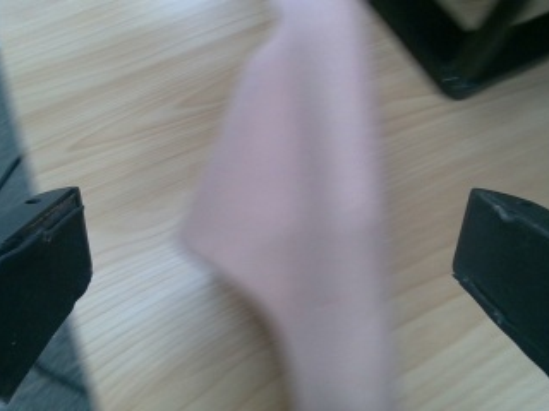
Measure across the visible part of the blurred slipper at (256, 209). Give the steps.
Physical span ≈ 11.3 cm
Edge pixels: (188, 214), (381, 202)
Span in the image = √((381 − 188)² + (214 − 202)²) = 193 px
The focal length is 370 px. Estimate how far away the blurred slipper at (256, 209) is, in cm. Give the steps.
Distance = focal length × physical span / span in the image = 370 × 11.3 / 193 = 21.7 cm
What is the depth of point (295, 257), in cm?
20.8
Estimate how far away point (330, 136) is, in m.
0.234
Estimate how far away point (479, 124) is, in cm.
23.3
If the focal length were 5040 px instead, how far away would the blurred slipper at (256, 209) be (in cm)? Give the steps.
Distance = focal length × physical span / span in the image = 5040 × 11.3 / 193 = 295.1 cm
